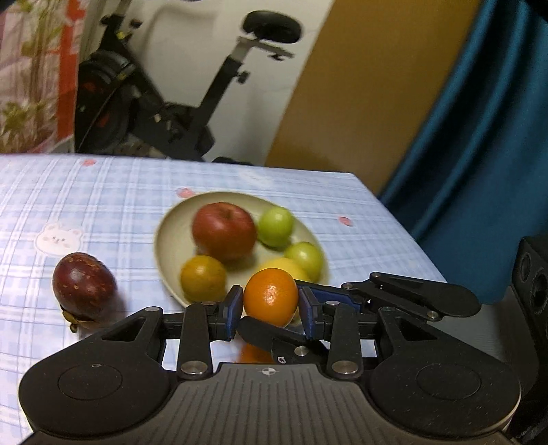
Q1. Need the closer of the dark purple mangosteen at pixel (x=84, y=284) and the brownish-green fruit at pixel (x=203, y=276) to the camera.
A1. The dark purple mangosteen

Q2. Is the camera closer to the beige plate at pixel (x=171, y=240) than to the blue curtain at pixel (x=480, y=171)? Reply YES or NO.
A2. YES

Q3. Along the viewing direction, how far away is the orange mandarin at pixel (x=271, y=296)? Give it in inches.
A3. Approximately 5.5 inches

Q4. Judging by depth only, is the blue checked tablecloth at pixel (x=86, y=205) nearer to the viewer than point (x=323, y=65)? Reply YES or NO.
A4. YES

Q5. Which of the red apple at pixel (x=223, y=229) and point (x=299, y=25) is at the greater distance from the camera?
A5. Point (x=299, y=25)

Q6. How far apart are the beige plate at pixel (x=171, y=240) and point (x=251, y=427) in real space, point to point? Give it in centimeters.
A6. Approximately 24.7 centimeters

